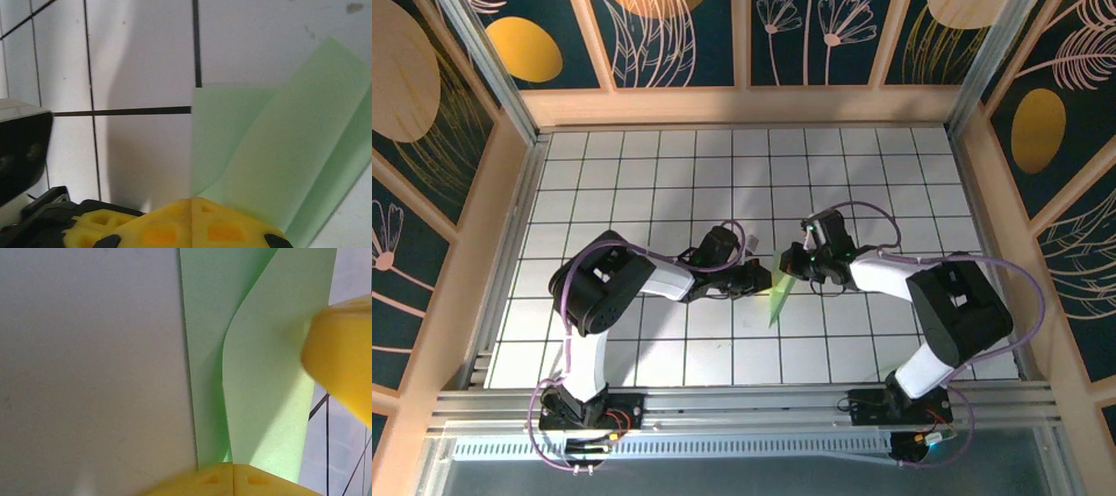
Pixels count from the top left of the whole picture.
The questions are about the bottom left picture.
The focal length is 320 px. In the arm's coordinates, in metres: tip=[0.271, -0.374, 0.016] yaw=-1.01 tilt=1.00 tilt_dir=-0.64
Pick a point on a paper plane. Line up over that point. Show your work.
Paper plane: at (239, 290)
Going straight down, the gripper lands at: (209, 473)
Offset right in the picture ≈ 0.014 m
Offset up in the picture ≈ 0.056 m
Picture right, in the arm's axes = (cos(yaw), sin(yaw)) = (cos(-1.01), sin(-1.01)) = (0.532, -0.847)
Picture up, in the arm's axes = (-sin(yaw), cos(yaw)) = (0.847, 0.532)
Move = offset right × picture right + offset up × picture up = 0.014 × (0.532, -0.847) + 0.056 × (0.847, 0.532) = (0.055, 0.018) m
Target = tip + move = (0.271, -0.374) + (0.055, 0.018) = (0.326, -0.356) m
Distance to move = √(0.055² + 0.018²) = 0.058 m
Already lined up (within 0.02 m)? 0.058 ≥ 0.02, so no
